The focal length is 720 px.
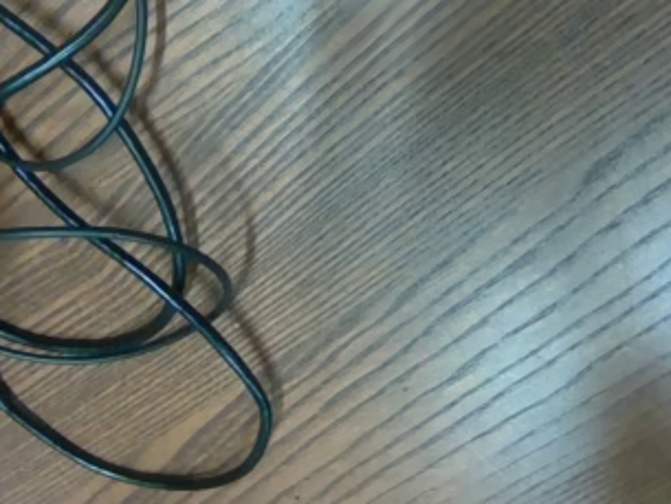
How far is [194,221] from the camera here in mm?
264

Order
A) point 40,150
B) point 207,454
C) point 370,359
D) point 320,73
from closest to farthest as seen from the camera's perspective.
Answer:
point 320,73, point 40,150, point 370,359, point 207,454

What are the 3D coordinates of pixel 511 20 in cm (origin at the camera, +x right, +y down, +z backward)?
(5.4, -7.2, -21.6)

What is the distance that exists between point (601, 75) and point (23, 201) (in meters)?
0.21

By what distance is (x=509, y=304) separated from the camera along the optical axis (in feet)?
0.86

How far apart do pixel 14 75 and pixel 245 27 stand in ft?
0.27

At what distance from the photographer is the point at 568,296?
25.6cm

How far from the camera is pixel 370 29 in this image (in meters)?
0.22

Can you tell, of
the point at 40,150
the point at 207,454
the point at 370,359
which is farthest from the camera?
the point at 207,454

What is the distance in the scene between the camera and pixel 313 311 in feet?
0.90

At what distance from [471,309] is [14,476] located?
229 mm

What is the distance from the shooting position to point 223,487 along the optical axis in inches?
12.73

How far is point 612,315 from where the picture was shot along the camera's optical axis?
10.14 inches

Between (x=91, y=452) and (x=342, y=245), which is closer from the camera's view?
(x=342, y=245)

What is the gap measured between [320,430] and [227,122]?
0.13 m

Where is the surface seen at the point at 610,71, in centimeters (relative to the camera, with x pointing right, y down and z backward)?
(8.6, -5.6, -21.8)

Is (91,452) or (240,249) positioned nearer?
(240,249)

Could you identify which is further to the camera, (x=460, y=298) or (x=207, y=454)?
(x=207, y=454)

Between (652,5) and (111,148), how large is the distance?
18.6 centimetres

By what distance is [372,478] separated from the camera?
309 mm

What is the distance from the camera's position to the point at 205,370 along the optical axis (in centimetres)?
29.5

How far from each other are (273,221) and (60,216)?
8.2cm

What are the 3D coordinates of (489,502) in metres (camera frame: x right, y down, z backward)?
(0.064, 0.104, -0.306)
